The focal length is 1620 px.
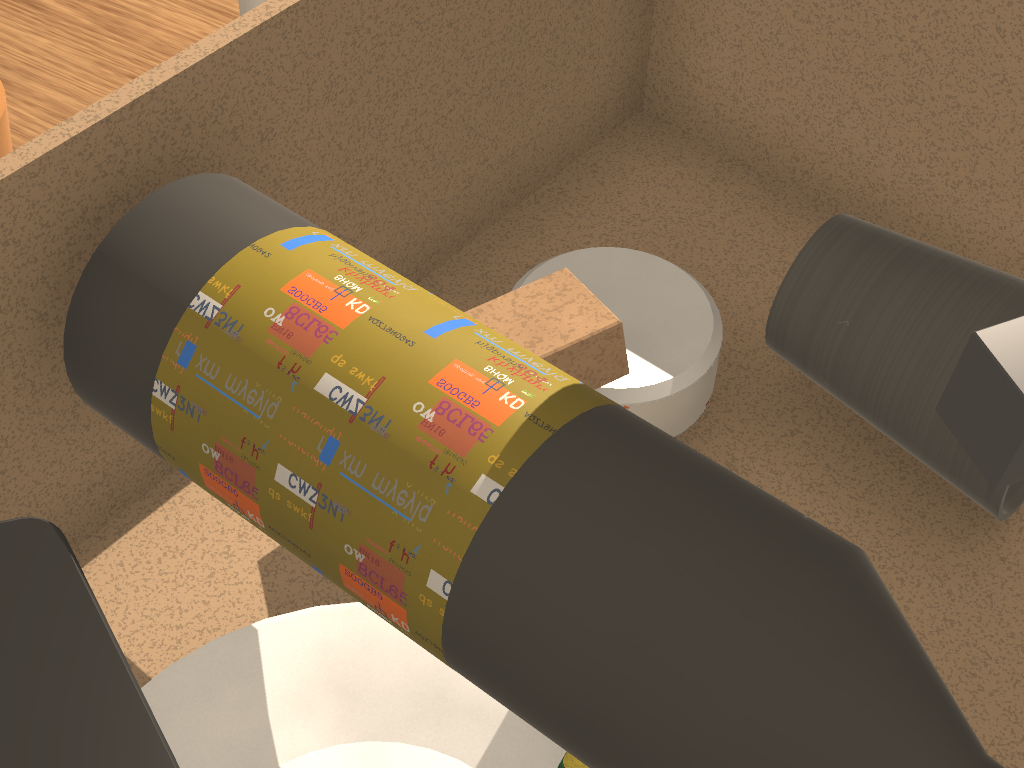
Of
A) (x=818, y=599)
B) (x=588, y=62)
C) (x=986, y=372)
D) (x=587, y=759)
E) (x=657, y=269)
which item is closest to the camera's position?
(x=818, y=599)

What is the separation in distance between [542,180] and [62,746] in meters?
0.381

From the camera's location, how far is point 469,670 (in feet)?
1.427

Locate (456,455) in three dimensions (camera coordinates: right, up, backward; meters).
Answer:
(-0.015, -0.019, -0.426)

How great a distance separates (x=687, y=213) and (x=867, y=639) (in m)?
0.350

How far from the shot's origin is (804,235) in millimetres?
709

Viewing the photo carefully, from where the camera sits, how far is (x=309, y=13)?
0.537 m

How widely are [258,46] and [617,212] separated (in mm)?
233

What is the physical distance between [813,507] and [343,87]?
0.760 ft

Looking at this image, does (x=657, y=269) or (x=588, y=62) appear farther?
(x=588, y=62)

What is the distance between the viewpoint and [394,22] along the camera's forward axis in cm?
57.7

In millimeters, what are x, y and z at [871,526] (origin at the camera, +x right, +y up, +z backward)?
(133, -53, -601)

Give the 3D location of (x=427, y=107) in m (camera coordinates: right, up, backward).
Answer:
(-0.032, 0.106, -0.621)

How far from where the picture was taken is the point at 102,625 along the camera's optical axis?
0.446m

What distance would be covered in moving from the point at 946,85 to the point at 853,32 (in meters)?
0.044

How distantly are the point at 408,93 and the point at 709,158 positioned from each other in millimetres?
189

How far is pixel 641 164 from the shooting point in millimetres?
739

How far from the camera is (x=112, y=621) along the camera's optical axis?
1.845 feet

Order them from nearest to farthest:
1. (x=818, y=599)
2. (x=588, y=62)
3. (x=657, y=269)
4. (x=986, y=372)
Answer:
(x=818, y=599) < (x=986, y=372) < (x=657, y=269) < (x=588, y=62)

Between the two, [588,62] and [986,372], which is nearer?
[986,372]

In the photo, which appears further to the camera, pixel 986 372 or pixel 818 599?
pixel 986 372

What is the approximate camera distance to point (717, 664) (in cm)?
38.7

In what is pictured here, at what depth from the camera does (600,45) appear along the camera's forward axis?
2.308ft
